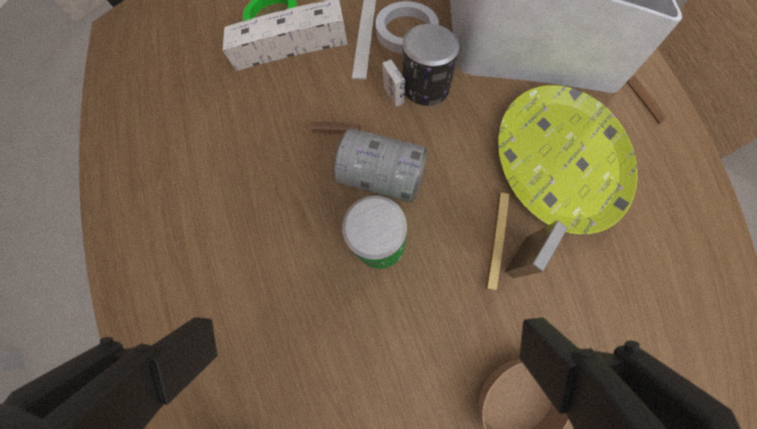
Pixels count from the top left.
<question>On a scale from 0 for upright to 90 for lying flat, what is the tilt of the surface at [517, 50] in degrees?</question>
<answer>0 deg</answer>
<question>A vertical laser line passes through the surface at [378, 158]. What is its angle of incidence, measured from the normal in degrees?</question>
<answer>9 deg</answer>
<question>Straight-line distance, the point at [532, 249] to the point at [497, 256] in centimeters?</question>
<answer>7 cm</answer>
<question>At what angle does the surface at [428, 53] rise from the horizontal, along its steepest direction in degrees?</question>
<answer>0 deg</answer>
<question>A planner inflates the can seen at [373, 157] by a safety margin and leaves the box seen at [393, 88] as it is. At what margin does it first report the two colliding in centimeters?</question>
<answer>7 cm</answer>
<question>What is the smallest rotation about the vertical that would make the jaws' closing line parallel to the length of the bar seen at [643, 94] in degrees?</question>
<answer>59 deg</answer>
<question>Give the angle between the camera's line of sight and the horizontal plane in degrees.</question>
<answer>76 deg</answer>
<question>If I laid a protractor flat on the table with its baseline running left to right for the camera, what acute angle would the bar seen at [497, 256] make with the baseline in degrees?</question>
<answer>78 deg</answer>
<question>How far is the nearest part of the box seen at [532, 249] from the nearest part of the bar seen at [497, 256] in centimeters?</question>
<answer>1 cm</answer>
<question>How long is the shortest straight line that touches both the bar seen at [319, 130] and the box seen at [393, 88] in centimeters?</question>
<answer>6 cm</answer>
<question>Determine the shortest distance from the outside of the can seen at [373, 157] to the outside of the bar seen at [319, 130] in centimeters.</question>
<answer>2 cm</answer>
